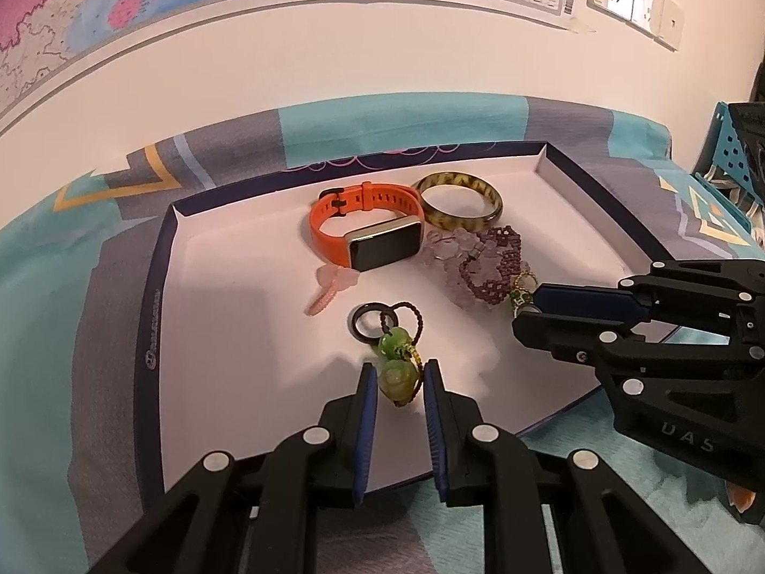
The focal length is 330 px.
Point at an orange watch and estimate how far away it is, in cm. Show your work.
Position in the image: (369, 248)
Opposite edges: (312, 236), (423, 215)
Apparent span = √((423 - 312)² + (236 - 215)²) = 113 px
True span ≈ 6.1 cm
Distance = focal length · true span / apparent span = 330 · 6.1 / 113 = 17.8 cm
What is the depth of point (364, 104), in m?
0.26
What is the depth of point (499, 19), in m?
0.23
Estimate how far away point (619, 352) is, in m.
0.09
